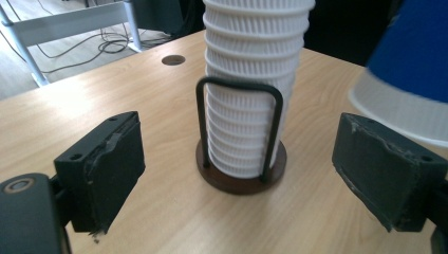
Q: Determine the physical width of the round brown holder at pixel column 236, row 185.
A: 7.1 cm
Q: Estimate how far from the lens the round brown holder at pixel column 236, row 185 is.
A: 24.0 cm
